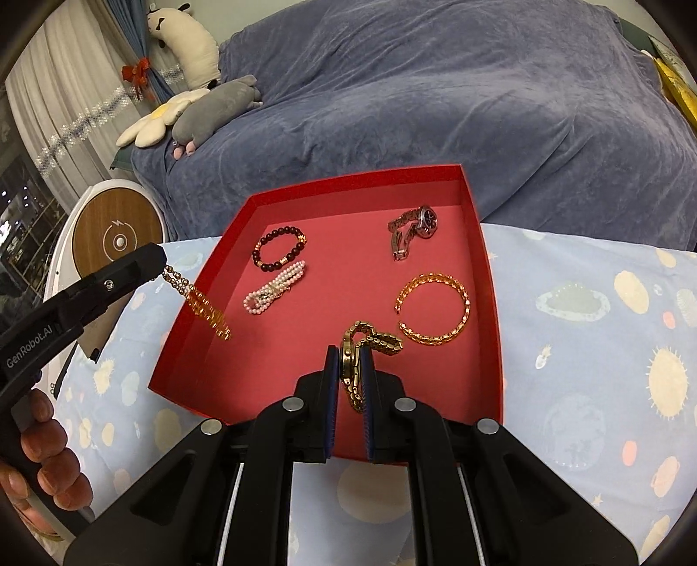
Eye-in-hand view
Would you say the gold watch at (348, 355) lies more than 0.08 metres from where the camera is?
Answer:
Yes
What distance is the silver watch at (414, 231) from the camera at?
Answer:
~0.244 metres
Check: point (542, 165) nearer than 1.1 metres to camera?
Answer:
Yes
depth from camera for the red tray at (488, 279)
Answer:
~0.143 metres
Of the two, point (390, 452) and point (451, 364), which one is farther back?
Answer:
Point (451, 364)
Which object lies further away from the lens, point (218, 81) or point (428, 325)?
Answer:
Point (218, 81)
